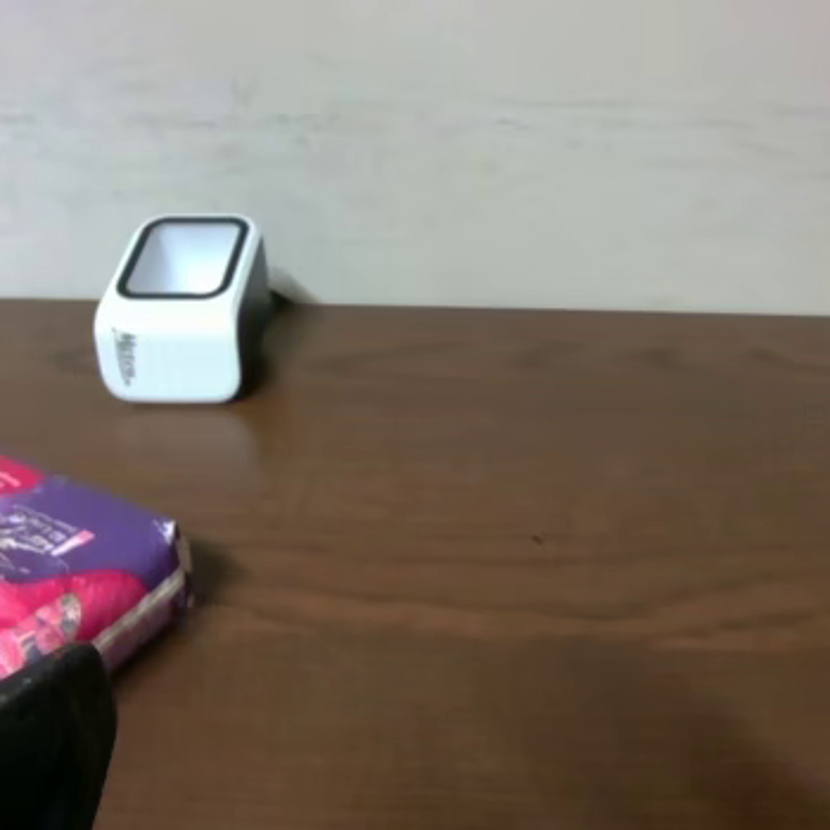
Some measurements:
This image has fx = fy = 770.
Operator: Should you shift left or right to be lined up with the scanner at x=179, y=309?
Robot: left
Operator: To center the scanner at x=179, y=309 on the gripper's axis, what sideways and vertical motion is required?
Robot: 0.186 meters to the left, 0.058 meters down
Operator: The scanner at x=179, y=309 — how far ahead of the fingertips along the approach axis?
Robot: 0.375 meters
